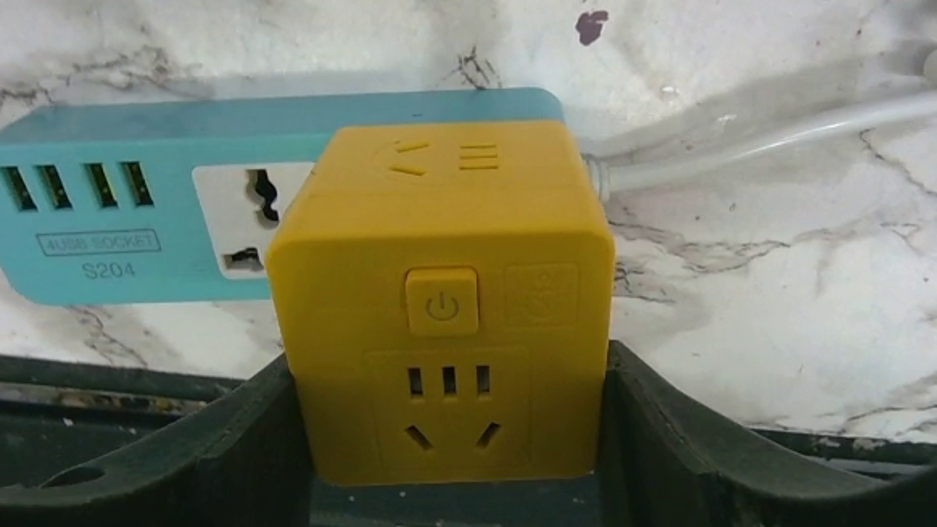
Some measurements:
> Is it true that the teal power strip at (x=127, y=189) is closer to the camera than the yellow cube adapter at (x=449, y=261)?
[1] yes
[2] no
2
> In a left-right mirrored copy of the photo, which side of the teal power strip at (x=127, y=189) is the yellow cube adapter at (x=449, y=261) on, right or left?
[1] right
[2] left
2
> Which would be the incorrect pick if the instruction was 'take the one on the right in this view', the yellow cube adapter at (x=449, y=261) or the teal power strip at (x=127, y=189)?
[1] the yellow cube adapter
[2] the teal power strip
2
